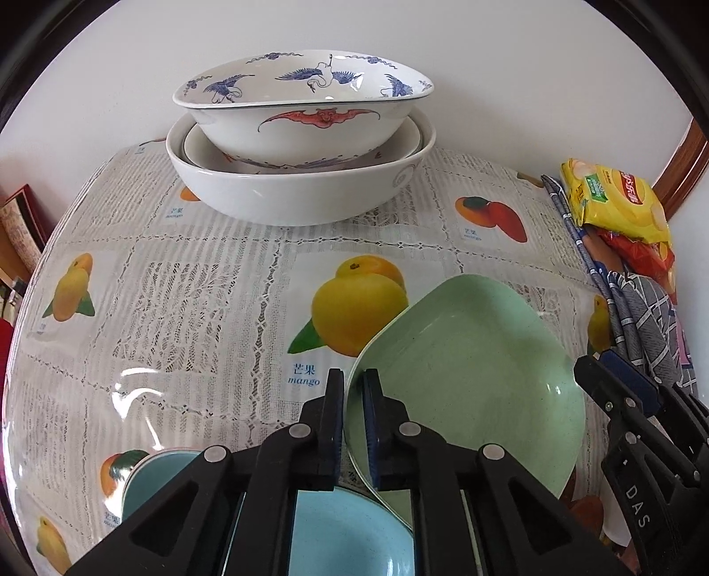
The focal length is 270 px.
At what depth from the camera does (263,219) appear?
153 millimetres

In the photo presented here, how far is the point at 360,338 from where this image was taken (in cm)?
15.2

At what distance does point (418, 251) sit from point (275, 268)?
9.8 cm

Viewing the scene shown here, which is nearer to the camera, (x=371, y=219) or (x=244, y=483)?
(x=244, y=483)

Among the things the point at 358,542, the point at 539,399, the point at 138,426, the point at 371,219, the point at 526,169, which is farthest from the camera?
the point at 526,169

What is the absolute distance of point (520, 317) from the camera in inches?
6.17

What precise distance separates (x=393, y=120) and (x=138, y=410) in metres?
0.225

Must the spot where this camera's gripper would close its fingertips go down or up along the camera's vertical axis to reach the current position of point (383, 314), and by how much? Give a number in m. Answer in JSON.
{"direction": "up", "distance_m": 0.031}

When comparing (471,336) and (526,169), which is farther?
(526,169)

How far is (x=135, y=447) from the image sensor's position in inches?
4.16

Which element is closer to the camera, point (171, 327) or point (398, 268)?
point (171, 327)

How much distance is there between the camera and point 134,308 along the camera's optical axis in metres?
0.143

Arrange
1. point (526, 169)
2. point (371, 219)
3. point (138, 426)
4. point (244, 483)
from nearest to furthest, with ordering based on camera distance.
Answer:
point (244, 483) → point (138, 426) → point (371, 219) → point (526, 169)

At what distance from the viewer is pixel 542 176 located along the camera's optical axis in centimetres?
28.7

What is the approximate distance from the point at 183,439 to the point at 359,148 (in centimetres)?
18.8

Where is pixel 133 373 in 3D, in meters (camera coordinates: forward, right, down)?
(0.124, -0.132, 0.039)

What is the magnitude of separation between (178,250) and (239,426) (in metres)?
0.130

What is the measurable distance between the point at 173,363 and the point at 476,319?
0.614ft

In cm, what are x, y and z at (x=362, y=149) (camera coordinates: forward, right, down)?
(13.8, 0.7, -9.1)

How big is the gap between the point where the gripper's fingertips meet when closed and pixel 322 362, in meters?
0.021

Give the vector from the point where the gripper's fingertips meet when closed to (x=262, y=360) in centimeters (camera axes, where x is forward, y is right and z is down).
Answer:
(1.0, -4.7, -0.7)

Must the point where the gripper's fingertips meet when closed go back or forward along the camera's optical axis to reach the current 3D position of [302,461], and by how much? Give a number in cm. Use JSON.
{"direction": "back", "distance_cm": 6.2}

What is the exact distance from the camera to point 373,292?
158 mm

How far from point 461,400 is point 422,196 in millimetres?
170

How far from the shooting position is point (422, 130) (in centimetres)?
16.5

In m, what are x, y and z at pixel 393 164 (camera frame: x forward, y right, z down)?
(0.125, 0.022, -0.074)

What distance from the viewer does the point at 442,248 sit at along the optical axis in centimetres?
19.1
